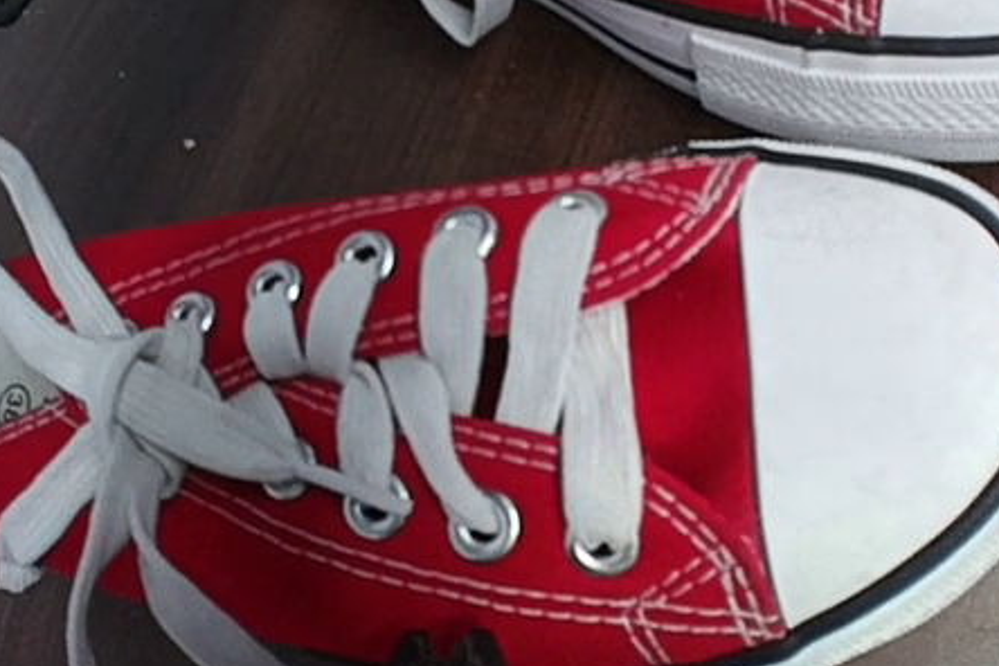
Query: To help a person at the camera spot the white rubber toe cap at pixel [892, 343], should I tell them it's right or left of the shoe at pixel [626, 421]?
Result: right
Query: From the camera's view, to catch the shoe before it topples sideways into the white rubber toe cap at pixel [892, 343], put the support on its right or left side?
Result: right
